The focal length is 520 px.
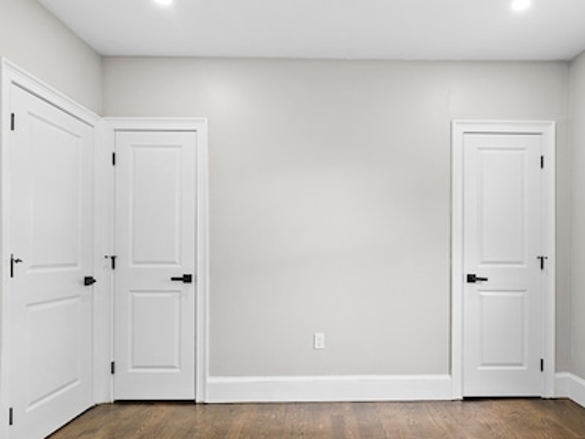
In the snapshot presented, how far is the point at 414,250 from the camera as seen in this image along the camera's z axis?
3968mm

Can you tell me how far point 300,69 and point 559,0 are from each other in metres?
1.86

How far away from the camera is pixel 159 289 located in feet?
13.2

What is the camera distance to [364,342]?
3948mm

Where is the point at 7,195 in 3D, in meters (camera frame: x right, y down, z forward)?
(-1.48, -0.12, 2.88)

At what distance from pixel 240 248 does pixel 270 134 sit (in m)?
0.91

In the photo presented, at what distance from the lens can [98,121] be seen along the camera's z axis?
4.01 metres

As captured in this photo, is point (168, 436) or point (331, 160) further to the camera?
point (331, 160)

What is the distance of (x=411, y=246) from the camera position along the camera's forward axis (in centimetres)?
397

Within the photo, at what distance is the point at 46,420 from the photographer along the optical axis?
129 inches

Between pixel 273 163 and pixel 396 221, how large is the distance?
104 centimetres

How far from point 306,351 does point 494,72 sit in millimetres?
2610

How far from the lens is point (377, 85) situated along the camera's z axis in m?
4.04

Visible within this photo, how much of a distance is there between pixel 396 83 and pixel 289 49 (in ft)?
2.82

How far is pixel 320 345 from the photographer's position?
3960mm

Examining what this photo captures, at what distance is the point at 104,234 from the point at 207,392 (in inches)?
55.4

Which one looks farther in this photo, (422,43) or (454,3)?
(422,43)

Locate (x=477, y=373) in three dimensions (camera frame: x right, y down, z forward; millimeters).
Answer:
(1429, 1192, 3881)

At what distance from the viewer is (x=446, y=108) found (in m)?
4.00

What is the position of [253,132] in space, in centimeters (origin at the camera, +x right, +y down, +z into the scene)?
(-29, -66, 406)

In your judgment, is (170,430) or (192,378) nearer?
(170,430)
